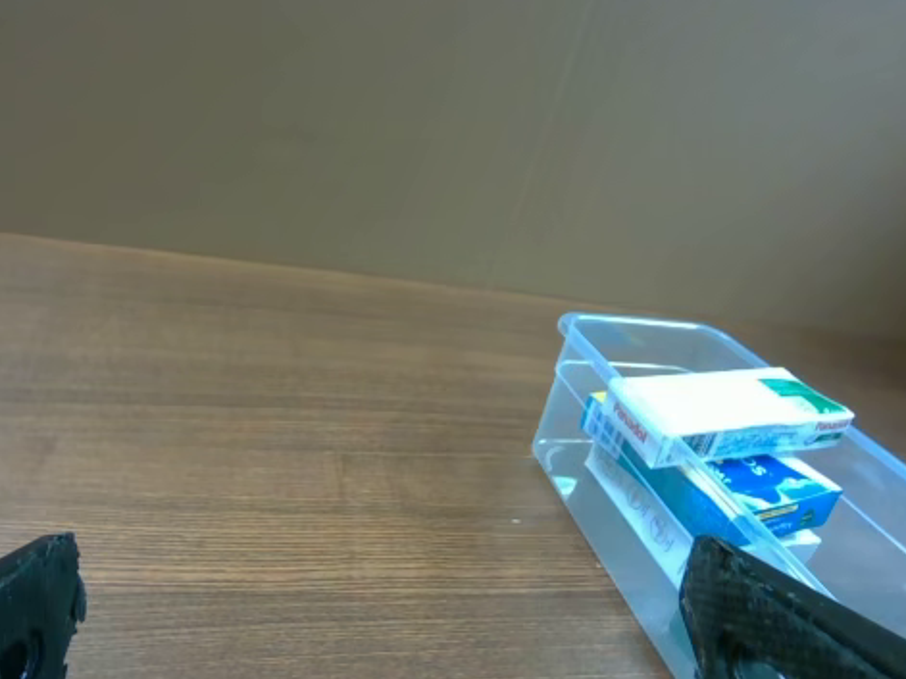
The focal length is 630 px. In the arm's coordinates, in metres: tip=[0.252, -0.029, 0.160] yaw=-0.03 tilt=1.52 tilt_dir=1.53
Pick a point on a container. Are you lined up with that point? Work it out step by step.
Container: pixel (905, 558)
Going straight down, the gripper lands: below the image
Error right in the image ≈ 0.275 m
Error up in the image ≈ 0.149 m
Image right, in the arm's axes = (cos(yaw), sin(yaw)) = (cos(-0.03), sin(-0.03)) = (1.000, -0.030)
Image up, in the arm's axes = (-sin(yaw), cos(yaw)) = (0.030, 1.000)
Move = error right × image right + error up × image up = 0.275 × (1.000, -0.030) + 0.149 × (0.030, 1.000) = (0.279, 0.141) m
Goal = tip + move = (0.252, -0.029) + (0.279, 0.141) = (0.531, 0.112) m
Length of the move = √(0.279² + 0.141²) = 0.313 m
Lined up (within 0.02 m)? 0.313 ≥ 0.02, so no
